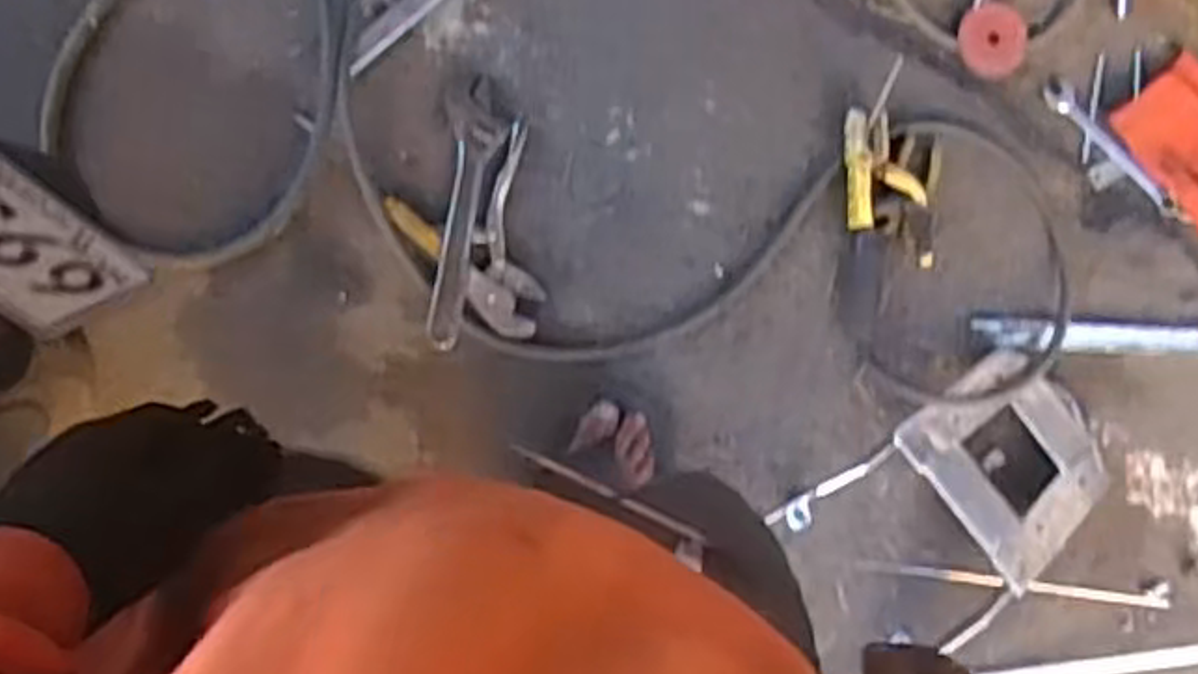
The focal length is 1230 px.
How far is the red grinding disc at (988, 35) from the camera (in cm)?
142.3
